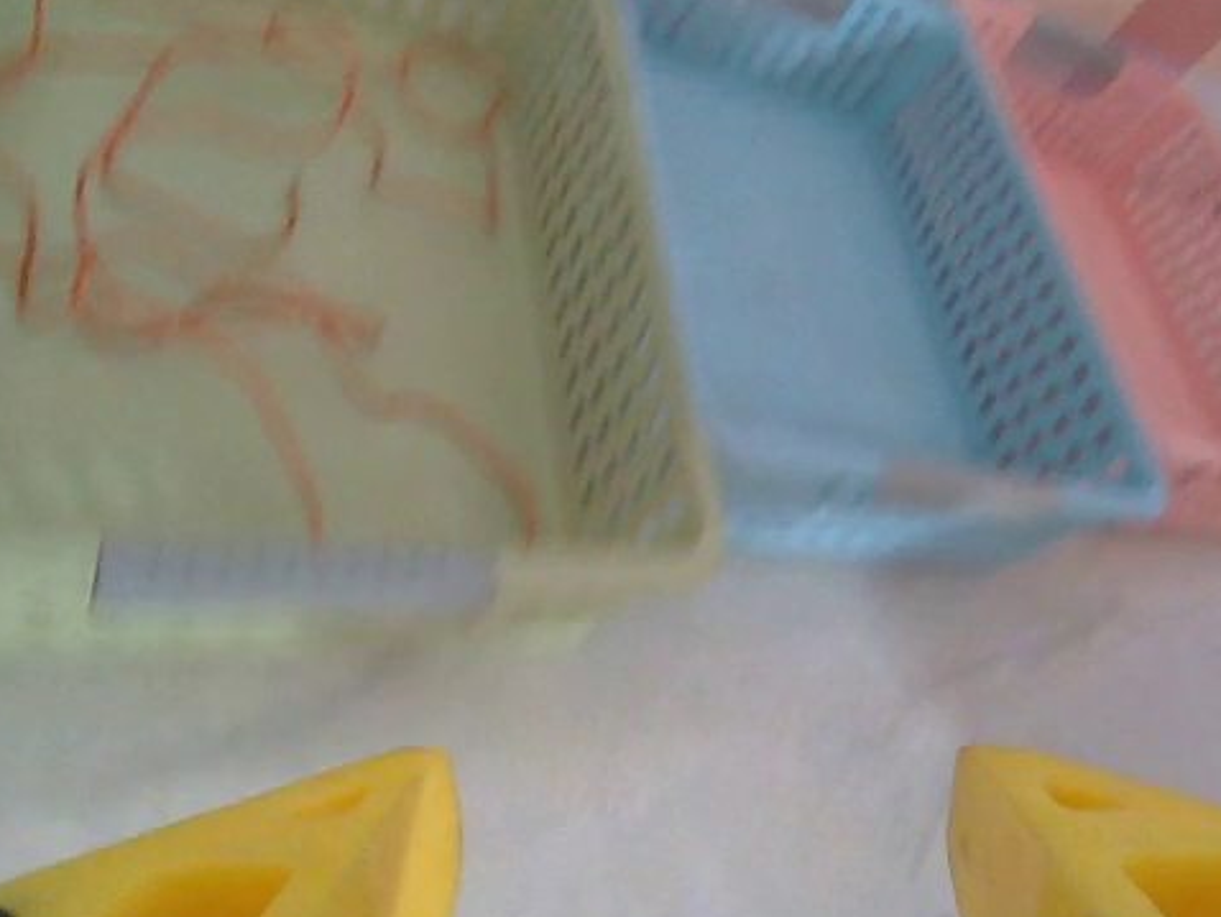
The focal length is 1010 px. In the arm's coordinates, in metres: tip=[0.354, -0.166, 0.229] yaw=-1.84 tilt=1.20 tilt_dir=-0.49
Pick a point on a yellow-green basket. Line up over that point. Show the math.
Yellow-green basket: at (609, 238)
Where the gripper would land: below the picture
Gap right in the picture: about 0.035 m
Gap up in the picture: about 0.229 m
Picture right, in the arm's axes = (cos(yaw), sin(yaw)) = (cos(-1.84), sin(-1.84)) = (-0.266, -0.964)
Picture up, in the arm's axes = (-sin(yaw), cos(yaw)) = (0.964, -0.266)
Move = gap right * picture right + gap up * picture up = 0.035 * (-0.266, -0.964) + 0.229 * (0.964, -0.266) = (0.211, -0.095) m
New position = tip + move = (0.354, -0.166) + (0.211, -0.095) = (0.565, -0.261) m
Length of the move = sqrt(0.211^2 + (-0.095)^2) = 0.231 m
Lined up before moving (within 0.02 m)? 0.231 >= 0.02, so no
